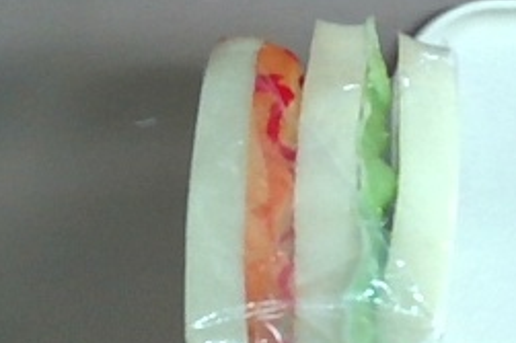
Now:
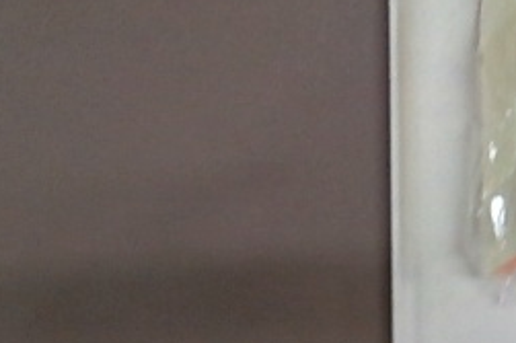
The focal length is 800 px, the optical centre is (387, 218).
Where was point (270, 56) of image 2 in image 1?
hidden
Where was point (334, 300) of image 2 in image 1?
out of view
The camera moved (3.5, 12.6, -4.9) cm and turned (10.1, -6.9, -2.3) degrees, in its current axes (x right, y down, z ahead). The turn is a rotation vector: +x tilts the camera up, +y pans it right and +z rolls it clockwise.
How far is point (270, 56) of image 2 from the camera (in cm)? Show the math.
Same point in image 1: hidden, so can't triangulate
Estimated depth ≈ 34.0 cm
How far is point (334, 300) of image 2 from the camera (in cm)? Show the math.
Same point in image 1: out of view, so can't triangulate
Estimated depth ≈ 35.2 cm
